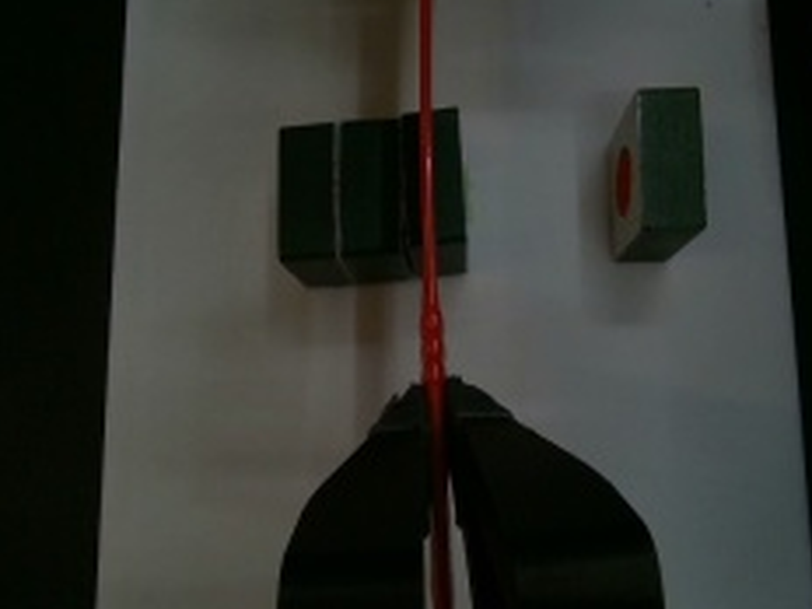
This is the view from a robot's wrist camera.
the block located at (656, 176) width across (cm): 2.9
